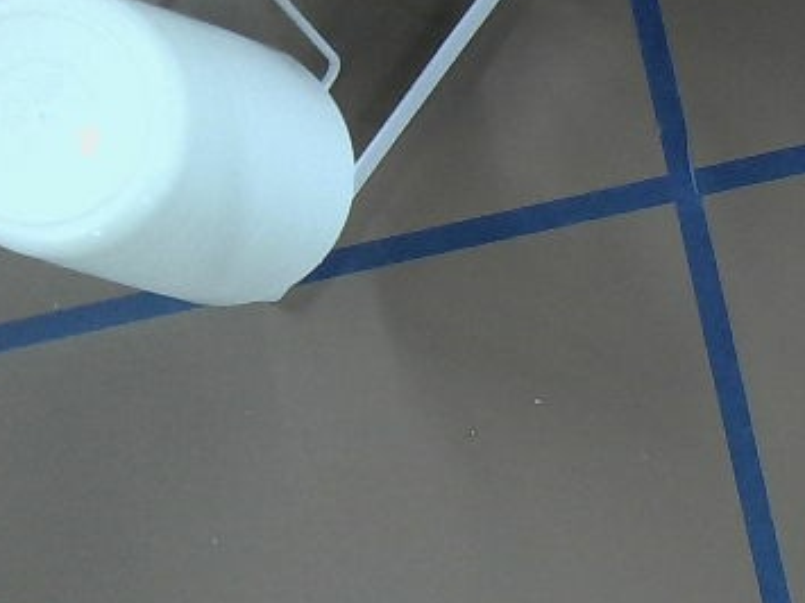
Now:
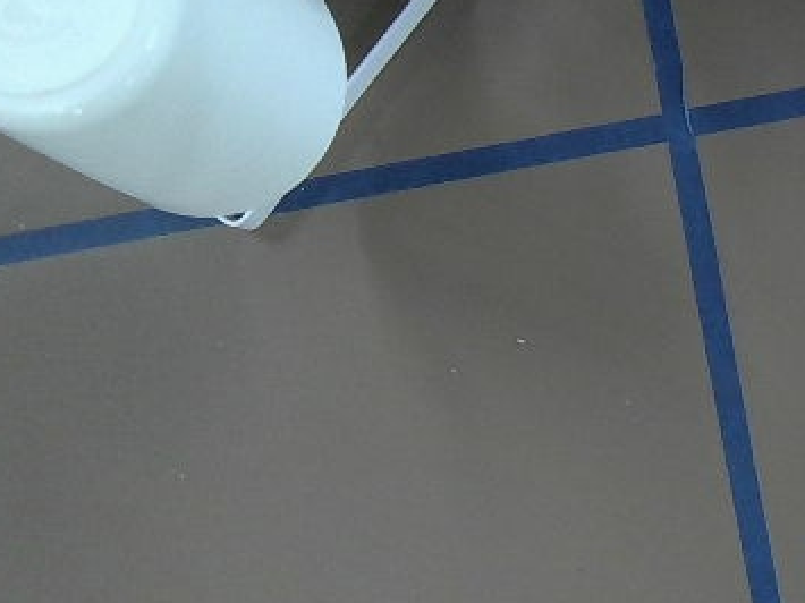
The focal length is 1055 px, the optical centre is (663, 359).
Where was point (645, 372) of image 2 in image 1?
[659, 430]
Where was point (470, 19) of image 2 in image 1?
[478, 90]
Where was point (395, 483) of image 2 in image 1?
[419, 545]
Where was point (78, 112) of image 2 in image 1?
[93, 236]
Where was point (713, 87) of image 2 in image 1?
[717, 147]
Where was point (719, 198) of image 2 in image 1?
[727, 256]
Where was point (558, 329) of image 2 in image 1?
[573, 390]
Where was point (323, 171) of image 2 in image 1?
[340, 244]
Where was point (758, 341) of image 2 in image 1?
[769, 395]
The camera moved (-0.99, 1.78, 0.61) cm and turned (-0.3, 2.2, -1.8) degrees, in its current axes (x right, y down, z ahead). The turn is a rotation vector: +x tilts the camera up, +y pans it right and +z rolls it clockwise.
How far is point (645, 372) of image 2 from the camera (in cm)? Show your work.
In image 1: (659, 430)
Lens distortion: small
With the camera's turn undone = (659, 430) rotated by (0.3, -2.2, 1.8) degrees = (616, 424)
Disparity in y = 424 − 372 = 52 px
Pixels from centre = 424 − 359 = 65 px
Depth = (focal length × move down − pixels from centre × move ahead) ÷ disparity = (1055 × 1.78 − 65 × 0.61) ÷ 52 = (1877.9 − 39.65) ÷ 52 = 1838.25 ÷ 52 = 35.4 cm
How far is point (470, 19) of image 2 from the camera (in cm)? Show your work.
In image 1: (478, 90)
Lens distortion: small
With the camera's turn undone = (478, 90) rotated by (0.3, -2.2, 1.8) degrees = (444, 76)
Disparity in y = 76 − 19 = 57 px
Pixels from centre = 76 − 359 = -283 px
Depth = (focal length × move down − pixels from centre × move ahead) ÷ disparity = (1055 × 1.78 − (-283) × 0.61) ÷ 57 = (1877.9 − (-172.63)) ÷ 57 = 2050.53 ÷ 57 = 36.0 cm
